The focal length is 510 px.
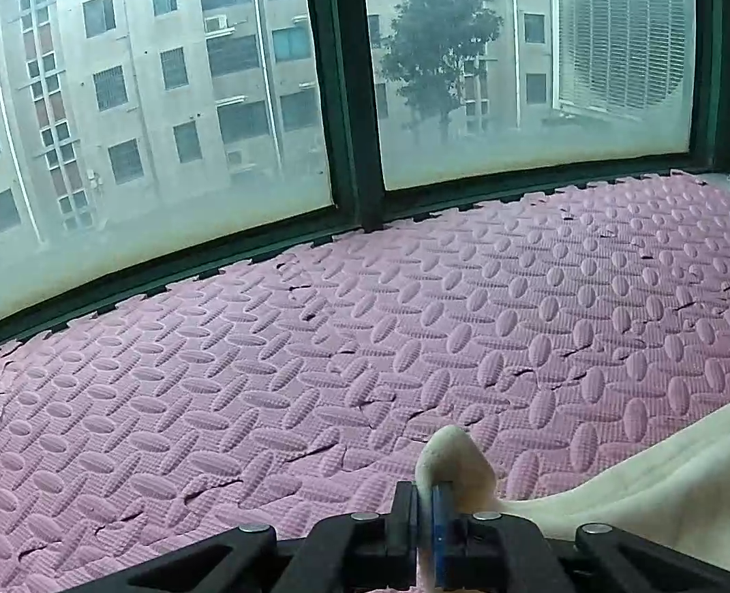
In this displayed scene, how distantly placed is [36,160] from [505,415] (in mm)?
502

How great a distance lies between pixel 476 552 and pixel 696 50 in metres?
0.89

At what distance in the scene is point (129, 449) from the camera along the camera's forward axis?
0.28 meters

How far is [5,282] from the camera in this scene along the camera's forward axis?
465 mm

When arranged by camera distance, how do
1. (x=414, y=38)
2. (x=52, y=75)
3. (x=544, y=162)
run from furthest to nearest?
(x=544, y=162) > (x=414, y=38) > (x=52, y=75)

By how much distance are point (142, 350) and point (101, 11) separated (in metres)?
0.34

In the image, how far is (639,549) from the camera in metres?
0.07

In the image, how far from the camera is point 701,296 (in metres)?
0.34

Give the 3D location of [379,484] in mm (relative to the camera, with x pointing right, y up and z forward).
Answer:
(6, -90, 230)

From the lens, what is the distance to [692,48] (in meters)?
0.64

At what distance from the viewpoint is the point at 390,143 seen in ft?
1.86

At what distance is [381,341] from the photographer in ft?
1.12

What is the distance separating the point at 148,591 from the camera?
0.07 m

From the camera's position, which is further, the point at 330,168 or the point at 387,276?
the point at 330,168

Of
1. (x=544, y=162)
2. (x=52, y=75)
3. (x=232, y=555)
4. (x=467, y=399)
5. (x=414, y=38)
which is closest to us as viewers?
(x=232, y=555)

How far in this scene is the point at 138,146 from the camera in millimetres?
474

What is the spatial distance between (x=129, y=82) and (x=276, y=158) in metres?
0.18

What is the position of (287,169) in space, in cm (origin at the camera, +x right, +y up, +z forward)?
(-8.6, 14.0, 54.1)

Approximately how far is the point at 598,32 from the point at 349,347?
1.894ft

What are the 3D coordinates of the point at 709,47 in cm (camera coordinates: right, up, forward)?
(53.9, 44.0, 61.8)

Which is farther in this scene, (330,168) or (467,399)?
(330,168)

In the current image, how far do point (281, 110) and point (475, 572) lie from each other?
505 millimetres

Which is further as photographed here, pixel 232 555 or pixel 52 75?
pixel 52 75
